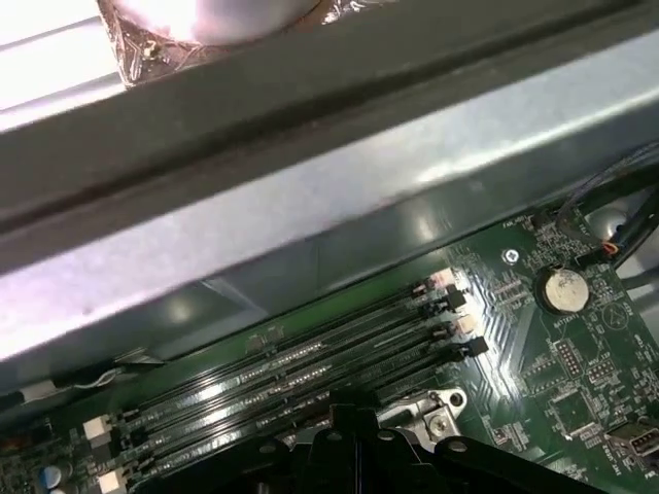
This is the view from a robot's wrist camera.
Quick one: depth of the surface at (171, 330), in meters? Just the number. 0.148
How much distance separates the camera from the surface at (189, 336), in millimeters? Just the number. 174
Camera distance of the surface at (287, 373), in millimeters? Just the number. 177
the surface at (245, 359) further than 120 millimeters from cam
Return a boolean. true
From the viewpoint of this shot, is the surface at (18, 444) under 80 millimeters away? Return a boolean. false
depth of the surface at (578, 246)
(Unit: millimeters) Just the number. 196
